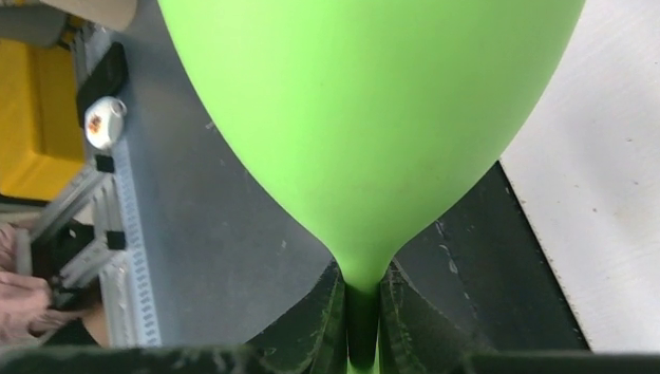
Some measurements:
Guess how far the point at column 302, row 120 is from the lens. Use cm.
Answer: 8cm.
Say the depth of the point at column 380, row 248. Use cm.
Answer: 10cm.
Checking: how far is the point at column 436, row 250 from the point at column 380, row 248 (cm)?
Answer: 26cm.
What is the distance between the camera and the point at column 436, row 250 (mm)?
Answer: 351mm.
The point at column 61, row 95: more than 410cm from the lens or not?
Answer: No.
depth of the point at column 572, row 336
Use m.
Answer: 0.28m.
